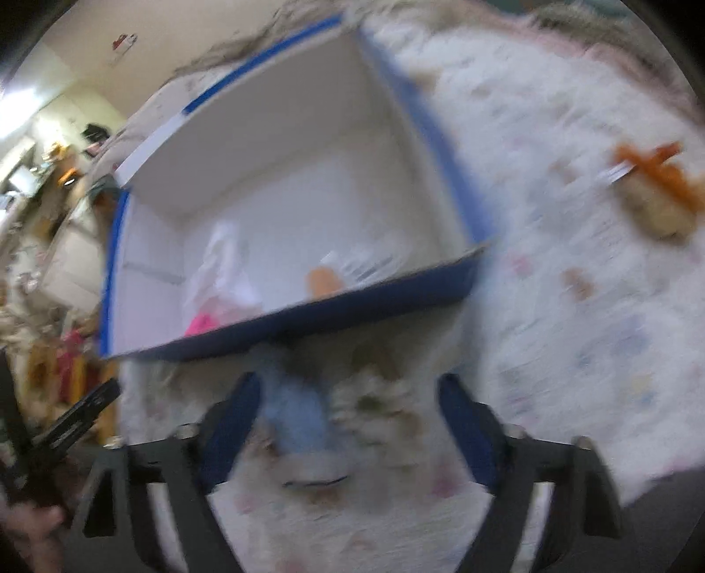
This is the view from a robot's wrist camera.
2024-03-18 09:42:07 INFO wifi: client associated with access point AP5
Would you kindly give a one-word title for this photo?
Tidying
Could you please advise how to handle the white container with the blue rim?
Grip it gently by its rim and keep it level so nothing inside spills out.
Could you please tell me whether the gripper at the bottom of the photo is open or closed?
It is open.
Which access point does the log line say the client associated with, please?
AP5
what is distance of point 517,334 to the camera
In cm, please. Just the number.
15.8
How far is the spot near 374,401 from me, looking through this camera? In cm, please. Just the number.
16.7
